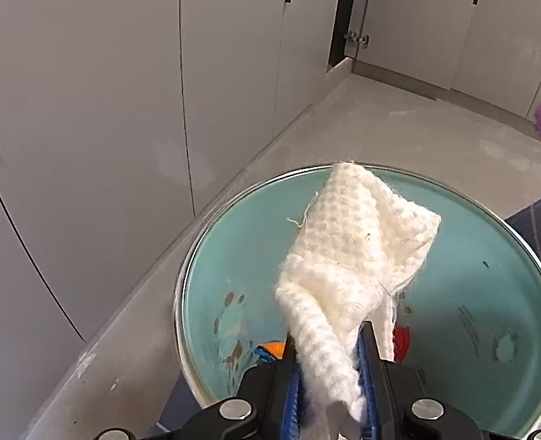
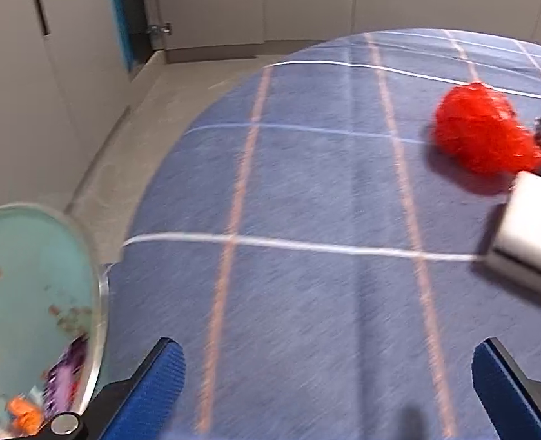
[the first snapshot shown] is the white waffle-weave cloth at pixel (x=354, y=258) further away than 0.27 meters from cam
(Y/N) N
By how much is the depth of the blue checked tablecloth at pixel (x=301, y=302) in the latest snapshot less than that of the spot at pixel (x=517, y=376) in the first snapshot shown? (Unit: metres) 0.035 meters
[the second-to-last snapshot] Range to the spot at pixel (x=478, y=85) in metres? 1.524 meters
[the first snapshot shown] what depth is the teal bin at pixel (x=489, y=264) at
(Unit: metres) 0.252 meters
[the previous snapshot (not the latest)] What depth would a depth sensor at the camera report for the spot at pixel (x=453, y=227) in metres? 0.269 meters
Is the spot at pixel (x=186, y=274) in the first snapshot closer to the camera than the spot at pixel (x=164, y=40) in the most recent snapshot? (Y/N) Y
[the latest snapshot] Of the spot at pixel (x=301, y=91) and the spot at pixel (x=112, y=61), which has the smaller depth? The spot at pixel (x=301, y=91)
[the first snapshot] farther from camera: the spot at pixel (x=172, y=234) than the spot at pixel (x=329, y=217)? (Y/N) Y
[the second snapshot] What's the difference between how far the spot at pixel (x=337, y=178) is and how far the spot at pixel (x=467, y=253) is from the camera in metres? 0.035 meters
